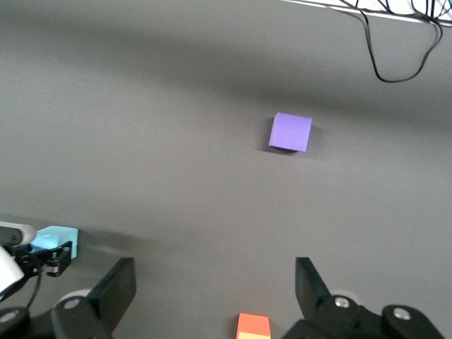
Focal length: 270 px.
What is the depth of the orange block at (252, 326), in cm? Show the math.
True size ≈ 6.2 cm
Edges: (238, 326), (269, 326)
Size in the image = 269 − 238 = 31 px
Depth = focal length × true size / size in the image = 270 × 6.2 / 31 = 54.0 cm
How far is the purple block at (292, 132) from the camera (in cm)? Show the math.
True size ≈ 6.6 cm
Edges: (272, 128), (308, 135)
Size in the image = √((308 − 272)² + (135 − 128)²) = 37 px
Depth = focal length × true size / size in the image = 270 × 6.6 / 37 = 48.2 cm
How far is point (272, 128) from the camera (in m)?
0.516
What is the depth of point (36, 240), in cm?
51.0
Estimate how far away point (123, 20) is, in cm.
54.9
